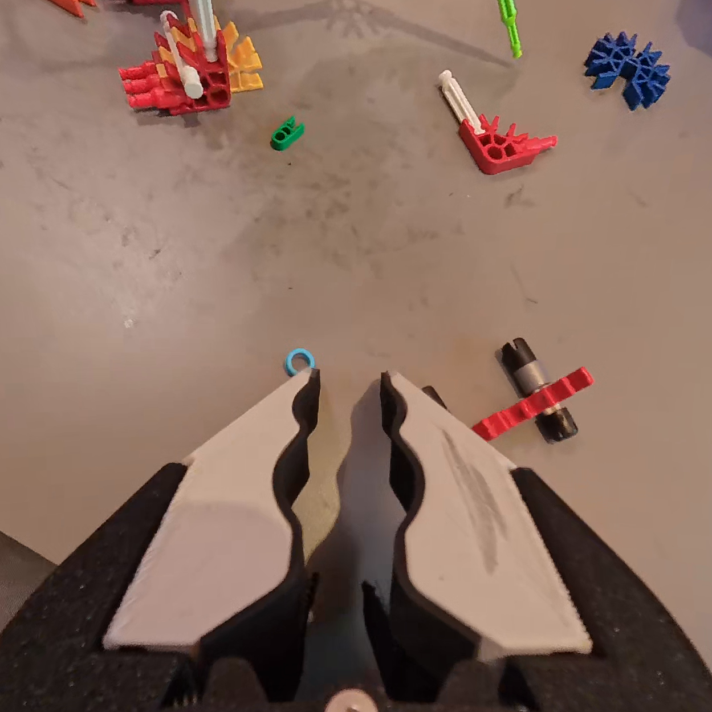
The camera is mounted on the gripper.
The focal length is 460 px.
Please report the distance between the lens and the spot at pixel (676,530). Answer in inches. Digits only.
6
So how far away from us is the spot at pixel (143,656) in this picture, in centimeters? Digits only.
6
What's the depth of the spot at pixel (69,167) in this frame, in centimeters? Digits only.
17
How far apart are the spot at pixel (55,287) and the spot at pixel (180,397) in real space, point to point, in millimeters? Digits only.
56
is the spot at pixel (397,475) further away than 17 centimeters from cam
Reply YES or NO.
NO.
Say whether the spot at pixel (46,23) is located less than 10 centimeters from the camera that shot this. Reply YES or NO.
NO.
